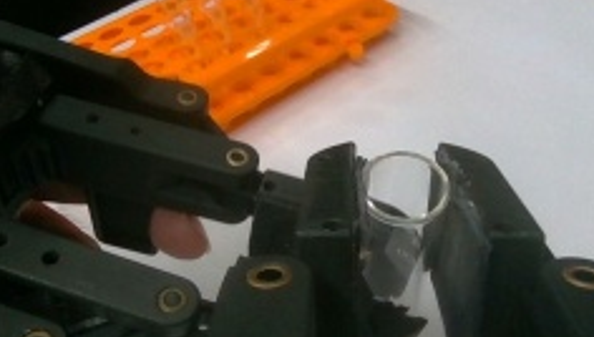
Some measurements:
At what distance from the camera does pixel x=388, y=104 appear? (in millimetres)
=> 345 mm
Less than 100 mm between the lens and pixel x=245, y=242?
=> no
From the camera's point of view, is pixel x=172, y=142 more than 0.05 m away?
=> yes
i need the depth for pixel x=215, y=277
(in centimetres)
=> 27.5 cm
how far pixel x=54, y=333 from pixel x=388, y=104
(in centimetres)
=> 27.9 cm
